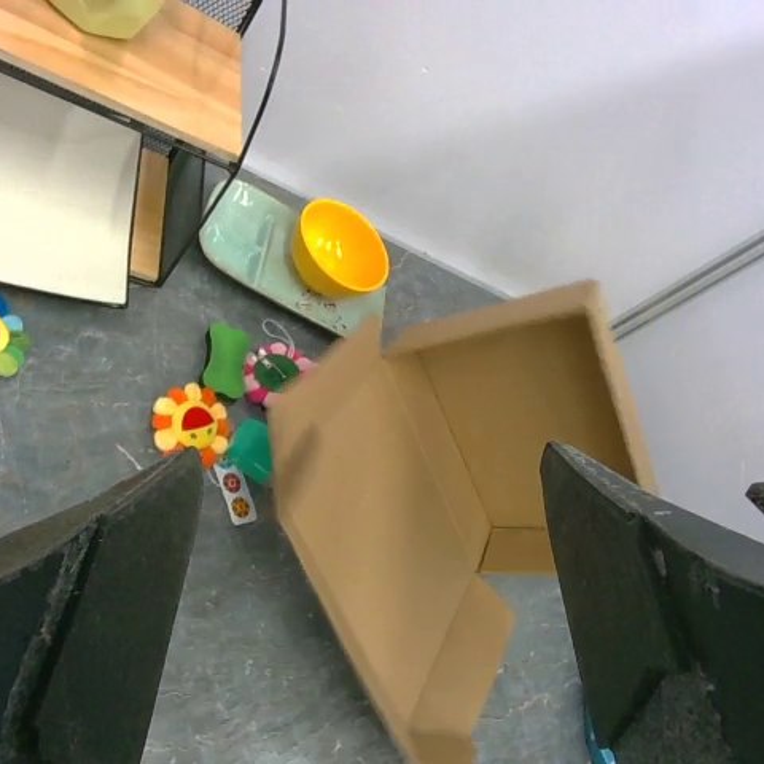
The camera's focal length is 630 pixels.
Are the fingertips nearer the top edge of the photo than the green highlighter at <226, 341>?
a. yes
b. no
b
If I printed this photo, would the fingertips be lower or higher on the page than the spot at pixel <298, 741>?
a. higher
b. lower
a
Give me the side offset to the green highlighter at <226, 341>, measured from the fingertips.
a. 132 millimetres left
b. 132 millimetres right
a
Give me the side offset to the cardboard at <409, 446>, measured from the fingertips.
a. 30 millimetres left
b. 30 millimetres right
b
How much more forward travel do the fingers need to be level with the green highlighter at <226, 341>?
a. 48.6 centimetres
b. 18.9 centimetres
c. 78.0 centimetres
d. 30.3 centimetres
d
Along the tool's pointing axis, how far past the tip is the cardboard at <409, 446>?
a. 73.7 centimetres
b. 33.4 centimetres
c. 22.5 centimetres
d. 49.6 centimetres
c
